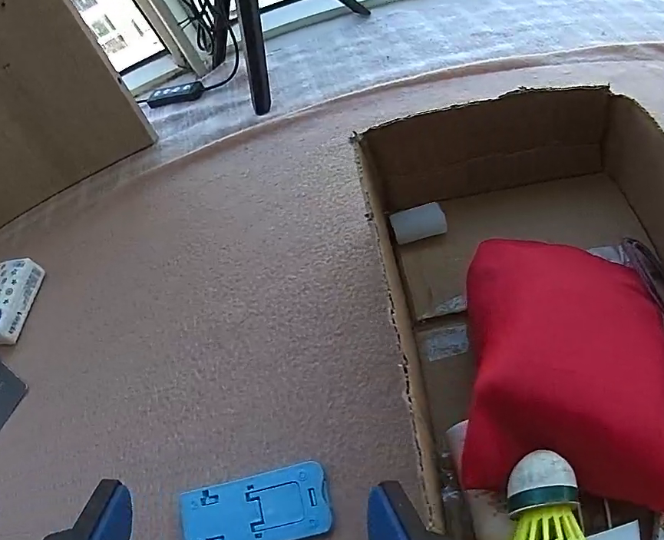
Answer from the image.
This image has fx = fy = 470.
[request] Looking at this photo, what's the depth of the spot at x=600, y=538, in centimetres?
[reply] 13.3cm
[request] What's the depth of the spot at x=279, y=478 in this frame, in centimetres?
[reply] 20.6cm
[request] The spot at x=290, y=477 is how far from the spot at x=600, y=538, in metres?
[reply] 0.142m
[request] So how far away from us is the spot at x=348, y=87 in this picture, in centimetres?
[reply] 38.6cm
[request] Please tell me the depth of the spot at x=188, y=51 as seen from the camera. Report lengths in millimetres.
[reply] 451mm
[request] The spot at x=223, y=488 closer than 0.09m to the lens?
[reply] no
